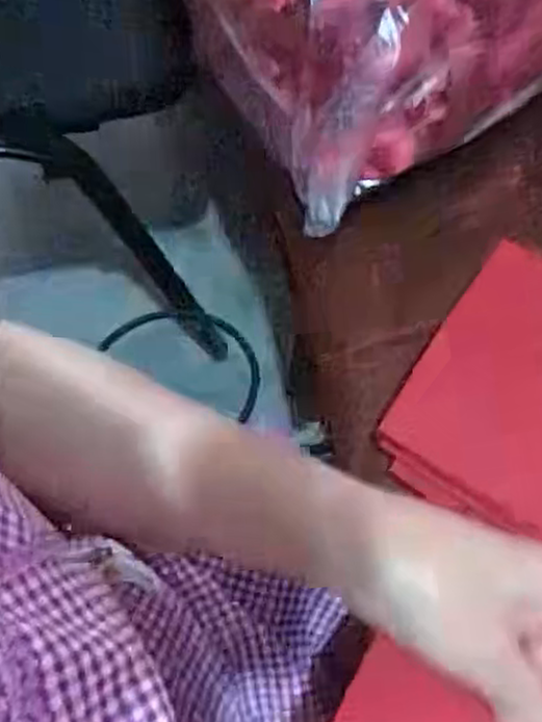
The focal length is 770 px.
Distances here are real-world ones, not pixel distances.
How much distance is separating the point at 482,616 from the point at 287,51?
0.294 m

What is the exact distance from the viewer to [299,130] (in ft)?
1.386

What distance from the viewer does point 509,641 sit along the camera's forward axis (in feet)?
0.970

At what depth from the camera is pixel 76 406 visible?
0.342m

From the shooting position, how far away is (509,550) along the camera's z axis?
0.297 m

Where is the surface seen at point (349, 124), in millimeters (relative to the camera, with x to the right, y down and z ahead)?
(42, -125, 393)

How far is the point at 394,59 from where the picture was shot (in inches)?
14.83

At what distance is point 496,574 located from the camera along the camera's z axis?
29.6 centimetres

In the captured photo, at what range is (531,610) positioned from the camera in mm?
292

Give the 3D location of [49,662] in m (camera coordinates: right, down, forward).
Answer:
(-0.066, 0.090, 0.248)

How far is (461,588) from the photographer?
0.297m

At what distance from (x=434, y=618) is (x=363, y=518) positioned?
45mm

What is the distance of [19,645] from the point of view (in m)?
0.243

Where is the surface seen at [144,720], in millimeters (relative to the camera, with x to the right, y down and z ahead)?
(-40, 116, 267)
